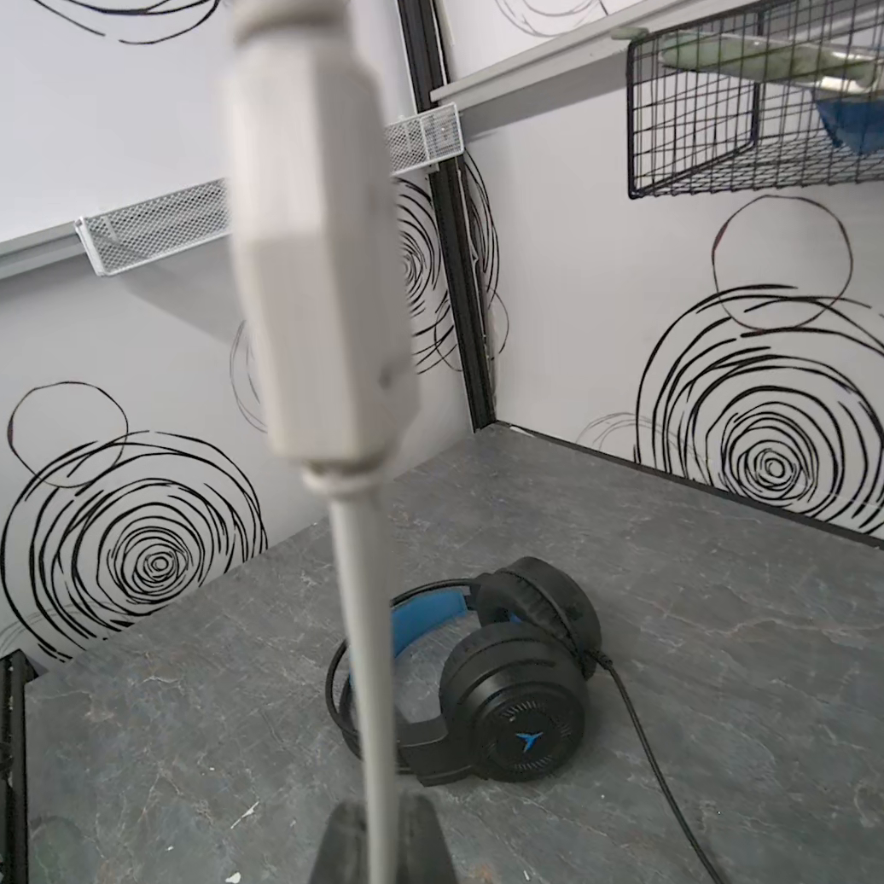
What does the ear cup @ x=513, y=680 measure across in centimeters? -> 9.3 centimetres.
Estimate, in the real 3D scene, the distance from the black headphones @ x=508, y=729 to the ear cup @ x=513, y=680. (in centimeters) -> 3.2 centimetres.
